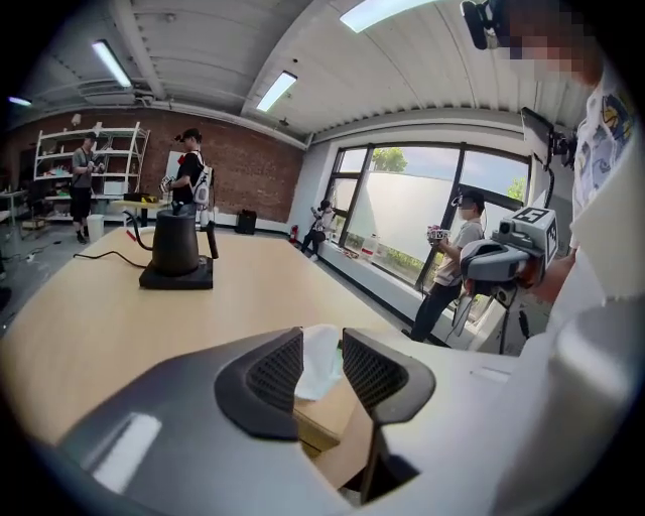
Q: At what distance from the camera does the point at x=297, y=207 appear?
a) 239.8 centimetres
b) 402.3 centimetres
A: b)
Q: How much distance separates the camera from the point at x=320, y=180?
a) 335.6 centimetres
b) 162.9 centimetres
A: a)
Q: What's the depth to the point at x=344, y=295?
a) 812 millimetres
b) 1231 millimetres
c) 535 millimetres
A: c)
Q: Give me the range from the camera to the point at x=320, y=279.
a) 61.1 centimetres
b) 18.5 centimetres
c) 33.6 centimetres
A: a)
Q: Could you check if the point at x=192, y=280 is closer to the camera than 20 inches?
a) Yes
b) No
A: a)
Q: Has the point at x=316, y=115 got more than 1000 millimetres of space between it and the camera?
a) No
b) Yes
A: b)
